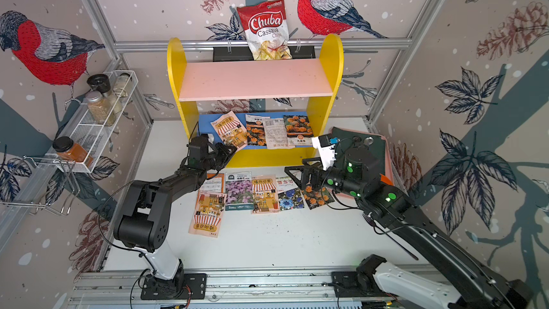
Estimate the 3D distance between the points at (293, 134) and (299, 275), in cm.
51.3
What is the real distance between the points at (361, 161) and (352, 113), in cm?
83.3
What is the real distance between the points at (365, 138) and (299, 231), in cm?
56.9
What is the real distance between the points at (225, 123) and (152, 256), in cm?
56.7
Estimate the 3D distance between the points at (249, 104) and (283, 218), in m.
0.604
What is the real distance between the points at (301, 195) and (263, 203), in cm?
16.0
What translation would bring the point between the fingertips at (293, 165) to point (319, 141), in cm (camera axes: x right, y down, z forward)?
5.3, -7.3, -7.8
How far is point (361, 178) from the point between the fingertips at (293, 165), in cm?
20.4
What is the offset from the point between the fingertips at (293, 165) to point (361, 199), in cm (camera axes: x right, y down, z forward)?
11.8, 5.7, -17.1
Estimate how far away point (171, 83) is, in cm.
69.3
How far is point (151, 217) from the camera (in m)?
0.481
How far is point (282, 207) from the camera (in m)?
0.915
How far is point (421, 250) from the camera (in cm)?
46.4
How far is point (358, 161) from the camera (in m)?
0.517
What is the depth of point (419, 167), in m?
0.938
